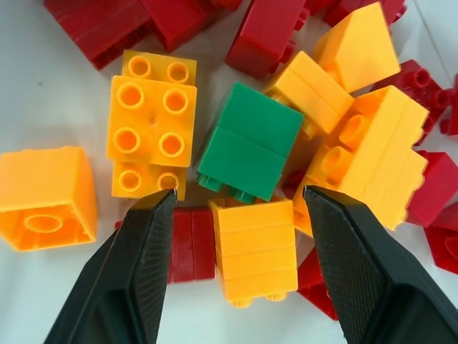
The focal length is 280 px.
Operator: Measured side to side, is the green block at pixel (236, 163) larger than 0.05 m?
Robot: No
